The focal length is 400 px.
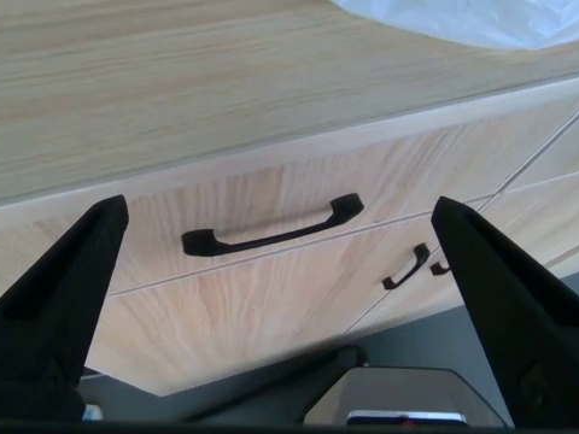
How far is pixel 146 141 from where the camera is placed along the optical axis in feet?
0.596

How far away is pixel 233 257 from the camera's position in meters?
0.293

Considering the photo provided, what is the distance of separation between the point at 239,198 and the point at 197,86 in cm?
6.3

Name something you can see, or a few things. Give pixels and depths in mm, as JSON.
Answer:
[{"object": "drawer handle", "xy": [275, 240], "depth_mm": 252}]

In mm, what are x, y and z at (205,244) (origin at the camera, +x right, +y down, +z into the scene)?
(-52, 16, 240)

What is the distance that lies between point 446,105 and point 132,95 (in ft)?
0.532

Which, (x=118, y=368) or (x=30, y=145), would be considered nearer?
(x=30, y=145)

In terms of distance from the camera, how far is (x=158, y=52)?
0.204 m

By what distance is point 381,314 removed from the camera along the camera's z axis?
762 mm

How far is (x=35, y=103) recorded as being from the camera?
182 millimetres

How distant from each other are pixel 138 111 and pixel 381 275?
37.2cm

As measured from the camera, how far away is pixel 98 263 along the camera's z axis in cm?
10.0

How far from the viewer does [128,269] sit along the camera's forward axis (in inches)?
10.04

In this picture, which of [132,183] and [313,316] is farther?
[313,316]

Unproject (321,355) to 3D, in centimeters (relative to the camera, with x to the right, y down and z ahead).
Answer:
(7.0, 31.5, 91.3)

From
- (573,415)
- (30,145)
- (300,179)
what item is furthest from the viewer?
(300,179)

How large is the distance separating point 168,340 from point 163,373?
0.198 meters

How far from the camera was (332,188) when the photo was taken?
0.247 m
